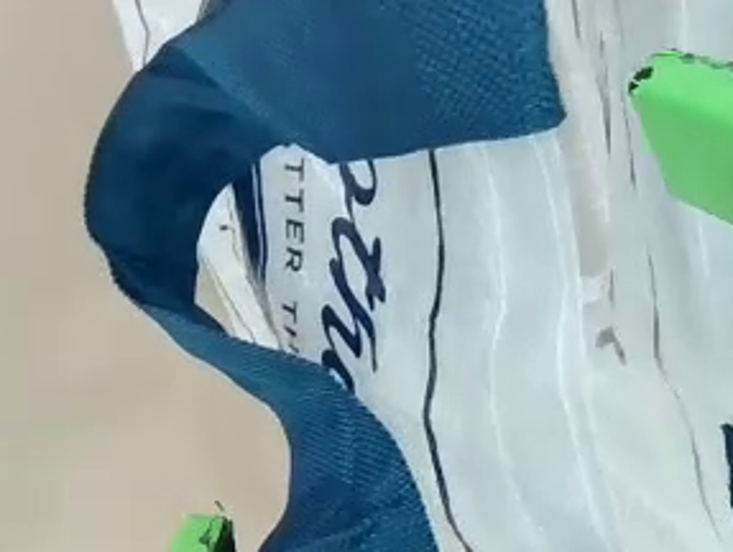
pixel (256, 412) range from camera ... 42.0 centimeters.
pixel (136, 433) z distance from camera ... 41.4 centimeters.
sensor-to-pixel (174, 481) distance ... 42.4 centimeters.
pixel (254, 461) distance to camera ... 42.7 centimeters.
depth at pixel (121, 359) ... 40.2 centimeters.
